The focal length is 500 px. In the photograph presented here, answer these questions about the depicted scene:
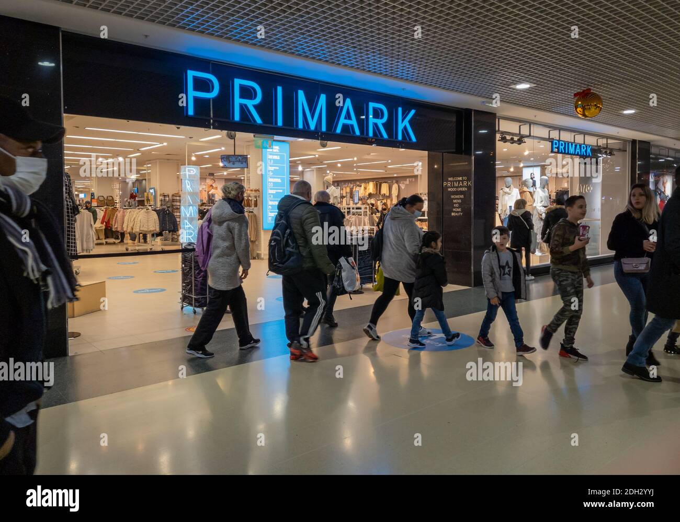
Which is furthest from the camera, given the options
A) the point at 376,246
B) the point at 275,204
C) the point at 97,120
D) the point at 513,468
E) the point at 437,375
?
the point at 275,204

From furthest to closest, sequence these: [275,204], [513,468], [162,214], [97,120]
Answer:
[162,214] > [275,204] > [97,120] > [513,468]

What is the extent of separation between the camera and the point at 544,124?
10.3m

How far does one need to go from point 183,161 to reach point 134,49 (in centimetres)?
1499

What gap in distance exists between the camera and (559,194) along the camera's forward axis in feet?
35.6

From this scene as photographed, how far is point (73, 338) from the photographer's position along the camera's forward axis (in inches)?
211

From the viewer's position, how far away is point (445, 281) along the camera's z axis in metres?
4.71

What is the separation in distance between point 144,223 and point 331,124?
443 inches

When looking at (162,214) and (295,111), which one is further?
(162,214)

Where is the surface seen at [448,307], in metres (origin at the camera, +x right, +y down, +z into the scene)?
(1.52, 0.65, 6.96)

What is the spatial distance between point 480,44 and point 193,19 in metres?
3.00

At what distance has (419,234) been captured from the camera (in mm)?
5086

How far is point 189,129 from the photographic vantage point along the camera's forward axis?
11578 mm

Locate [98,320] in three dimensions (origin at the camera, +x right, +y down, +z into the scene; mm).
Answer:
(-3036, 750, 6246)

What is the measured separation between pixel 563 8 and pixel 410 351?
135 inches

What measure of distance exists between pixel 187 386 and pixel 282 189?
987 cm

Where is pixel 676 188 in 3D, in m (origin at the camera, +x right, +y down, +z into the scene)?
(2.27, -0.49, 3.35)

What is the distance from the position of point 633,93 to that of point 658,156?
24.7ft

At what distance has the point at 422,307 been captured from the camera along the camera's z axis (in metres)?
4.78

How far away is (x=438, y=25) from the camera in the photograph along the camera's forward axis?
4836 mm

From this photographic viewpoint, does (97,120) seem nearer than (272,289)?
No

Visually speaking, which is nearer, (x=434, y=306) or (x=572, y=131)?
(x=434, y=306)

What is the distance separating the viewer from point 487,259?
457cm
